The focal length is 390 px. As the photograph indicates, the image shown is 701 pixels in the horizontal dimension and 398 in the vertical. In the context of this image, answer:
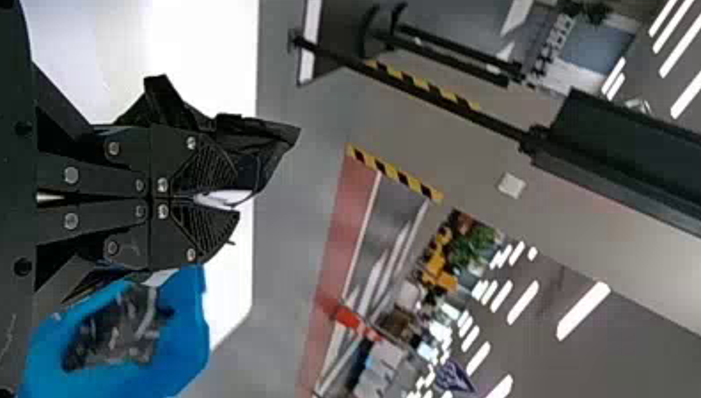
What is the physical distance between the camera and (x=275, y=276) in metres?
2.942

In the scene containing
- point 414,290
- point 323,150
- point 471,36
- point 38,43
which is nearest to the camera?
point 38,43

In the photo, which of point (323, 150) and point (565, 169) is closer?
point (565, 169)

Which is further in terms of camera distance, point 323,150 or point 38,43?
point 323,150

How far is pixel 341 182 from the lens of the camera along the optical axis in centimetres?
315.4

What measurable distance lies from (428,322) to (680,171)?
29.524 ft

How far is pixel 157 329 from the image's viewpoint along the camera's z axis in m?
0.565

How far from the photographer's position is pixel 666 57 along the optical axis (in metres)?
6.650

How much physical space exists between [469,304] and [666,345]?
736.8 cm

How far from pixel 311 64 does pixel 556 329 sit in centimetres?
465.2

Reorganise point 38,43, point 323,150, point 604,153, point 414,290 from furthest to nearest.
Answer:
point 414,290
point 323,150
point 604,153
point 38,43

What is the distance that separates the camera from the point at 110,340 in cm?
46.9

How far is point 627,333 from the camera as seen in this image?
330.1 cm

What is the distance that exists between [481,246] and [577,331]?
6.218 m

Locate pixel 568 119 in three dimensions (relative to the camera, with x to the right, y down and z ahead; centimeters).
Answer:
(80.4, -29.2, 138.8)

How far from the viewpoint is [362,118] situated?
268.6 centimetres

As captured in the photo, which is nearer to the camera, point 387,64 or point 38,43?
point 38,43

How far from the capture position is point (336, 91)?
235.2 centimetres

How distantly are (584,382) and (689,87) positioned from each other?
13.621ft

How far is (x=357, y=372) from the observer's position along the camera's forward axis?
8.785m

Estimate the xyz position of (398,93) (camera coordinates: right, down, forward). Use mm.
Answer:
(307, -677, 2448)

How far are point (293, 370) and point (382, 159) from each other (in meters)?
3.311

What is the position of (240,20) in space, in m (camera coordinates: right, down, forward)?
(-0.135, -0.221, 0.474)
